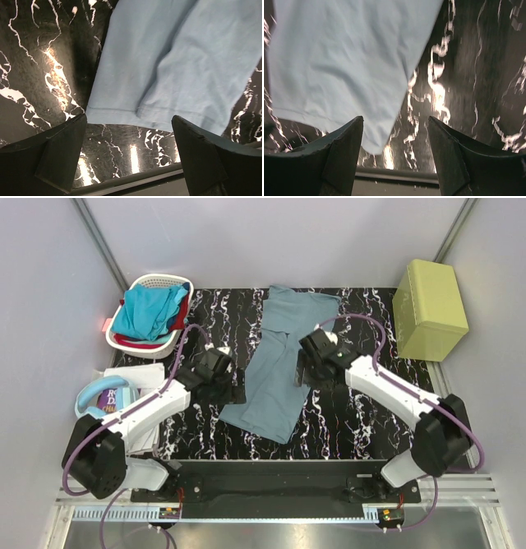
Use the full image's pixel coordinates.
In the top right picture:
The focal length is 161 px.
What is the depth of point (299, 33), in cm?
24.7
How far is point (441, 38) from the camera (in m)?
0.213
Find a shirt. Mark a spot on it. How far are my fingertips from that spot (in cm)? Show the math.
Where the fingertips would meet: at (394, 120), depth: about 14.9 cm
Shirt: at (346, 61), depth: about 24.4 cm
Forward = object depth - fingertip depth = 24.4 - 14.9 = 9.5 cm
Right of the fingertips: about -7.6 cm
Down from the fingertips: about -7.8 cm
Distance = sqrt(forward^2 + right^2 + down^2) = sqrt(9.5^2 + (-7.6)^2 + (-7.8)^2) = 14.5 cm
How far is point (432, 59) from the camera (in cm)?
22.7
